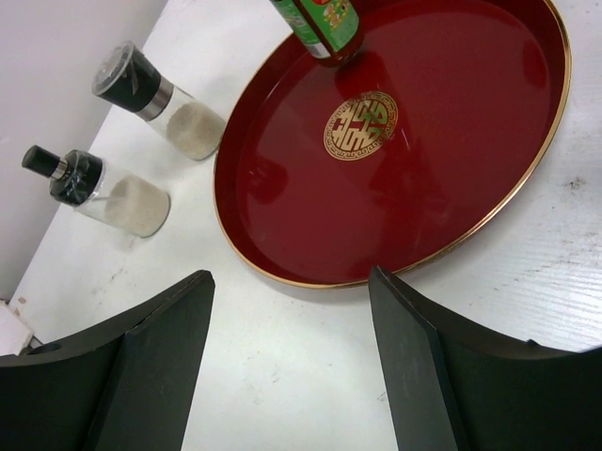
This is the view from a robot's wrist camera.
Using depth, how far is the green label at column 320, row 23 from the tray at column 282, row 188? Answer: 141 millimetres
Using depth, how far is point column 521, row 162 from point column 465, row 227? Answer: 54 millimetres
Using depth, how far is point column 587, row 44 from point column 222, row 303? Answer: 337 millimetres
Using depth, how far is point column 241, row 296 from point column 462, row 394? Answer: 280 millimetres
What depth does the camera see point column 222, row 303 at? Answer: 336 millimetres
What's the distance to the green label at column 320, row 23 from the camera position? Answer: 301 millimetres
